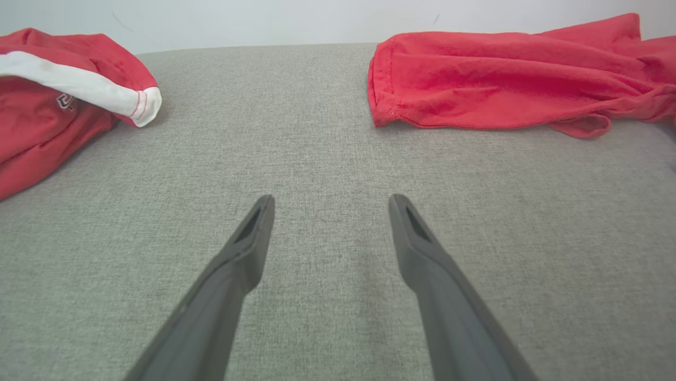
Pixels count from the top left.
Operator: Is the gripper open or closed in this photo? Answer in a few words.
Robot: It is open
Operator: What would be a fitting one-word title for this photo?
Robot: Laundry
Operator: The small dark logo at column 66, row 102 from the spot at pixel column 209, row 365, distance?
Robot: 236 millimeters
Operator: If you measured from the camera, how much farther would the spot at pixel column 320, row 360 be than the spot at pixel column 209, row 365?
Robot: 69 millimeters
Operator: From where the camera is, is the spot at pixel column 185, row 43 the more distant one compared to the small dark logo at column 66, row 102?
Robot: yes
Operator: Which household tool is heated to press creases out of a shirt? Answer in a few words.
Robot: A clothes iron
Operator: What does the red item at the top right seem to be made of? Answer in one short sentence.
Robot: It seems to be made of soft woven fabric.
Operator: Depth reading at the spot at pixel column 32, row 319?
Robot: 133 millimeters
